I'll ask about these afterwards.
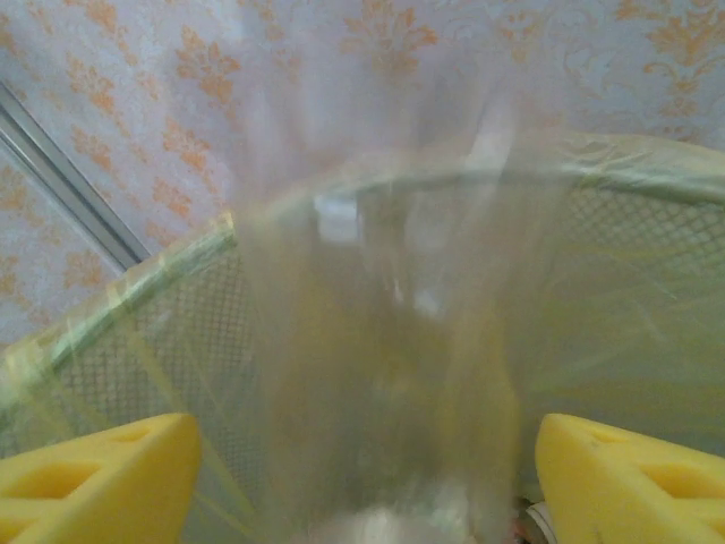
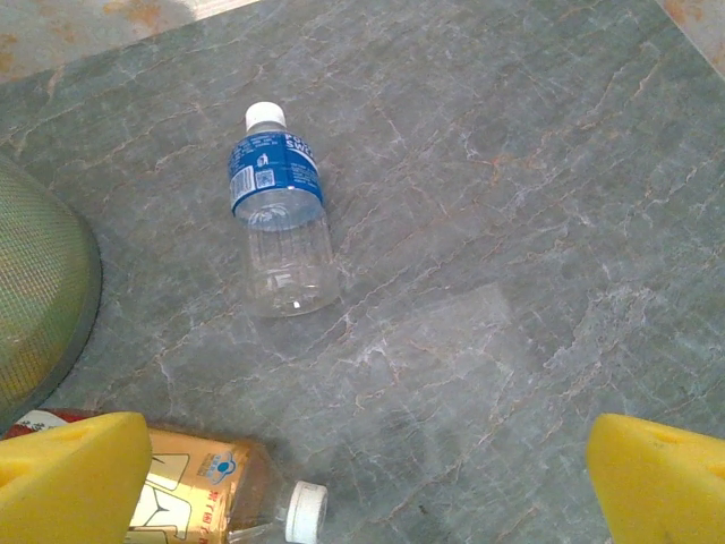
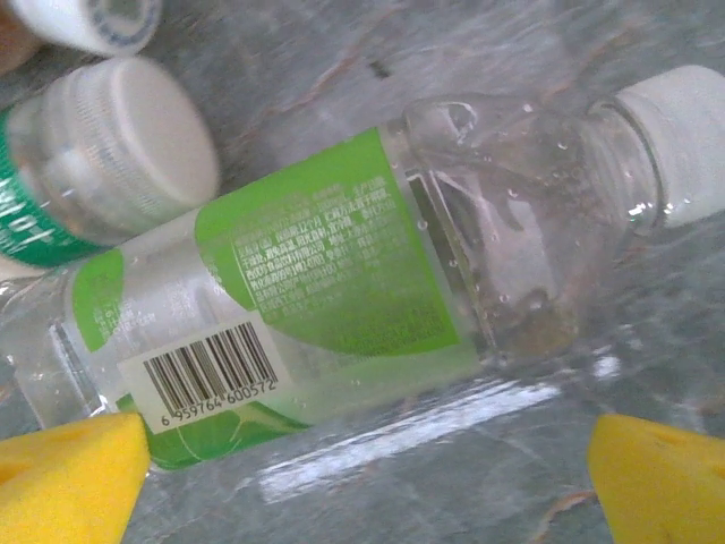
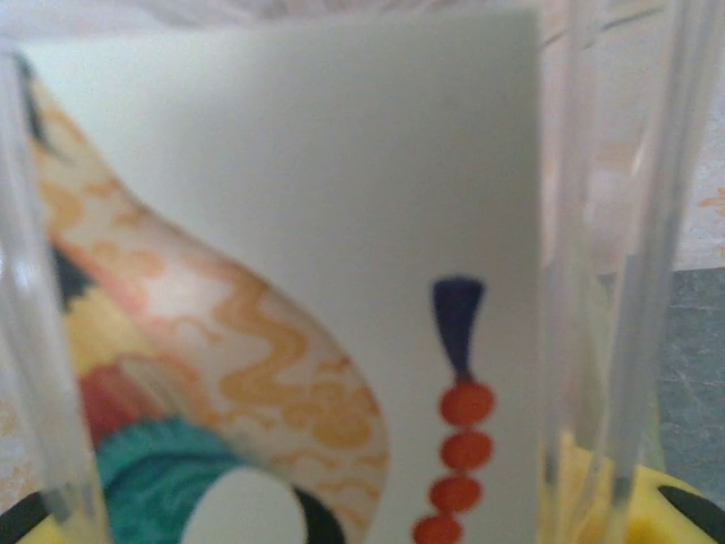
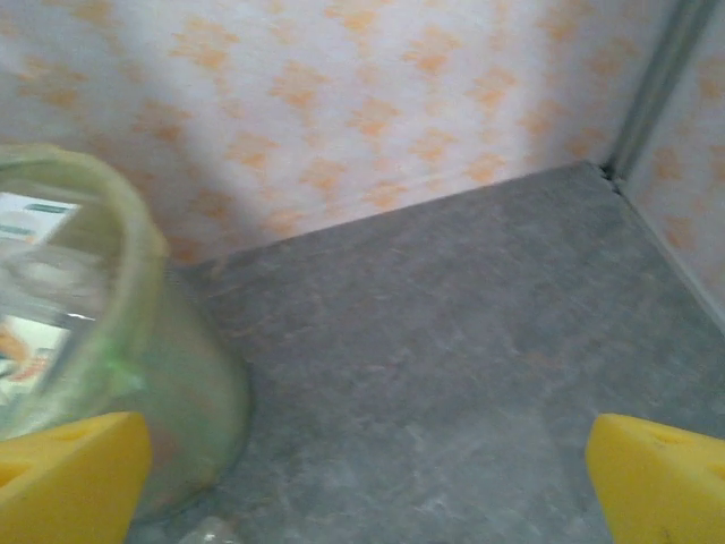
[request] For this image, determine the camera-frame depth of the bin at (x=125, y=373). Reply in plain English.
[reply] 26.4 centimeters.
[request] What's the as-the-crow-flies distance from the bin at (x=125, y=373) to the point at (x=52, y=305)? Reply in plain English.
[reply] Looks like 5.8 centimeters.
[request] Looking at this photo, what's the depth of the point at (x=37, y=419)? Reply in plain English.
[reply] Roughly 21.8 centimeters from the viewpoint.
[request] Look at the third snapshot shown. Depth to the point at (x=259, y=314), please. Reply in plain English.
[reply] Maybe 8.8 centimeters.
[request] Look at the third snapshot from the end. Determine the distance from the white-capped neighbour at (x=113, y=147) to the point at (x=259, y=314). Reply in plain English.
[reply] ~5.2 centimeters
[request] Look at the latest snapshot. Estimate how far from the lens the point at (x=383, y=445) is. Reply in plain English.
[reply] I'd say 45.9 centimeters.
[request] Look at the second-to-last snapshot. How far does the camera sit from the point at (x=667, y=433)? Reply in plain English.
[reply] The depth is 35.9 centimeters.
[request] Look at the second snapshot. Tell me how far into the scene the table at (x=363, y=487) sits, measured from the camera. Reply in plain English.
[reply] Roughly 28.1 centimeters.
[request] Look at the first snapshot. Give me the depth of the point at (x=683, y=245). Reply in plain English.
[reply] Maybe 11.8 centimeters.
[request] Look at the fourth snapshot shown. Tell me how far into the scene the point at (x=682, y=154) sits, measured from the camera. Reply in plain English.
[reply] It's roughly 31.8 centimeters from the lens.
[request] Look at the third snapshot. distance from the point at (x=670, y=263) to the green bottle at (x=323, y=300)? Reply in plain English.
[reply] The distance is about 10.5 centimeters.
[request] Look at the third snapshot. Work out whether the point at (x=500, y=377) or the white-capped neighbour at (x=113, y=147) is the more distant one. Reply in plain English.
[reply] The point at (x=500, y=377) sits farther back.
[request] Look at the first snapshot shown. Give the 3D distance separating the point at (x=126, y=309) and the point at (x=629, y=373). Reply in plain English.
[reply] Somewhere around 17.2 centimeters.
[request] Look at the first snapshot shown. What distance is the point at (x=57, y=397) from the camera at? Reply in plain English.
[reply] The point at (x=57, y=397) sits about 13.6 centimeters away.
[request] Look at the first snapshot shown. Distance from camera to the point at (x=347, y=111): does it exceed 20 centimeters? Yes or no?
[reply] yes
